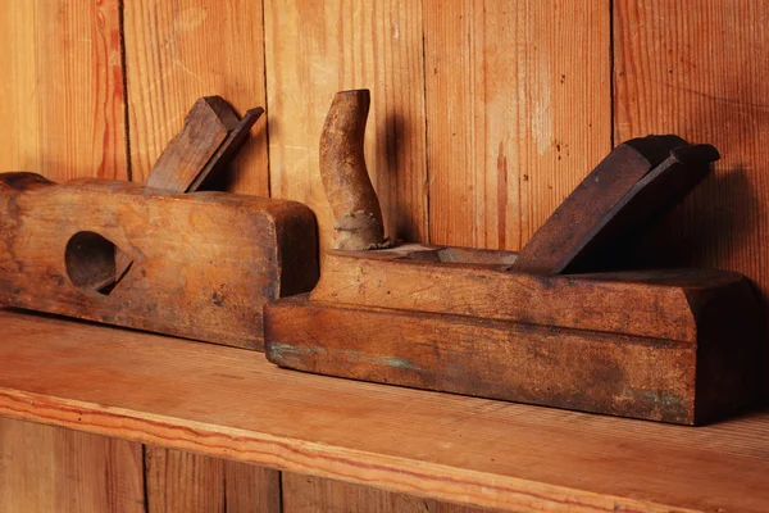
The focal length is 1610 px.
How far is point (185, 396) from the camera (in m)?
0.83
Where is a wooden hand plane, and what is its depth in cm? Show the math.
Pixel: (529, 299)
Endpoints: (268, 303), (760, 322)
Apparent size = √((760 - 268)² + (322 - 303)²) = 492 px
True size ≈ 24.2 cm
Distance = focal length × true size / apparent size = 1610 × 24.2 / 492 = 79.2 cm
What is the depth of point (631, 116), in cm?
83.7
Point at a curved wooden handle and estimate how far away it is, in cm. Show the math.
Pixel: (350, 173)
Endpoints: (341, 91), (358, 249)
Apparent size = √((358 - 341)² + (249 - 91)²) = 159 px
True size ≈ 8.8 cm
Distance = focal length × true size / apparent size = 1610 × 8.8 / 159 = 89.1 cm
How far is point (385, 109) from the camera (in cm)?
92.1
